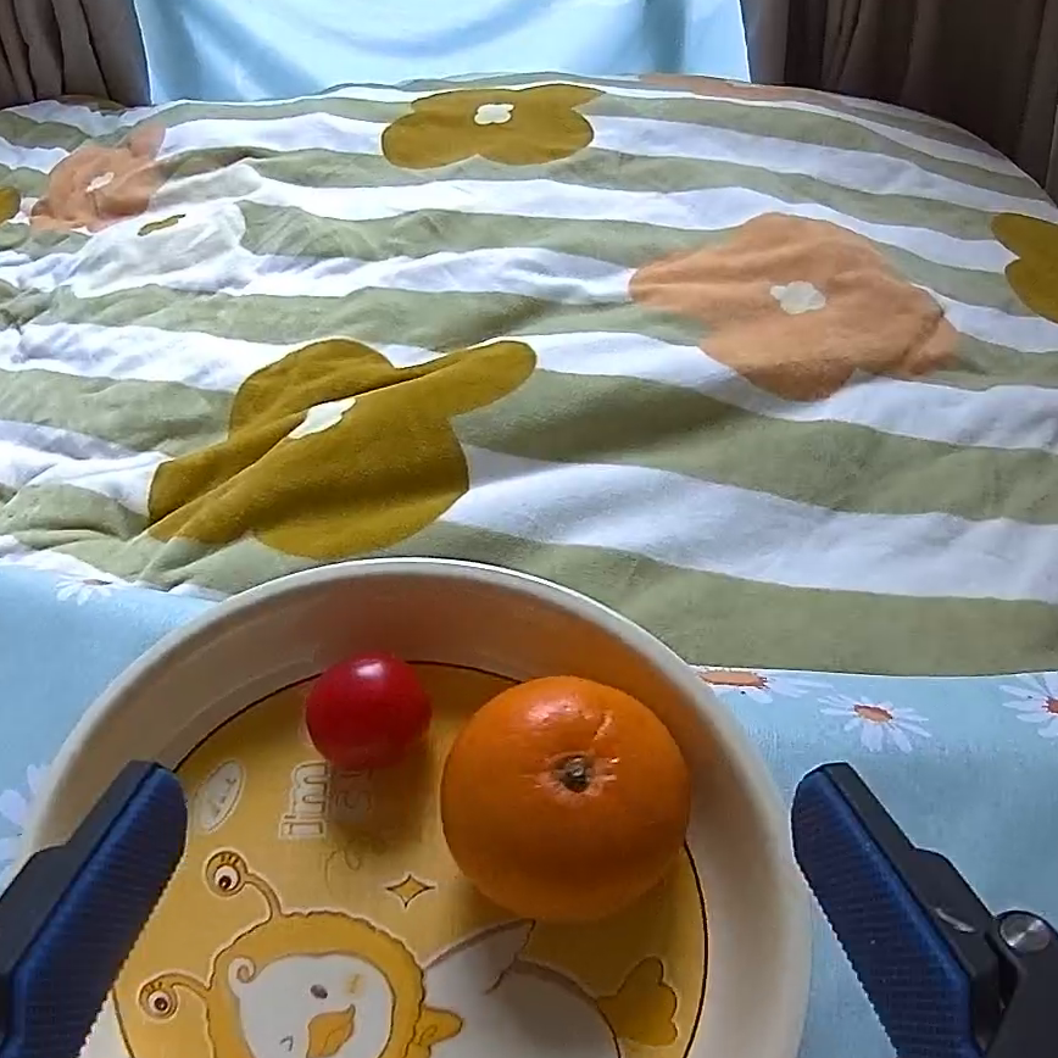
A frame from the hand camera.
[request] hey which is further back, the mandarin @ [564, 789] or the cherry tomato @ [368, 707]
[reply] The cherry tomato lies farther out.
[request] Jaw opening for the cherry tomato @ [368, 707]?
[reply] About 1.3 inches across.
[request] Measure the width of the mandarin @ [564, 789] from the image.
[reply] I'd put it at 2.2 inches.
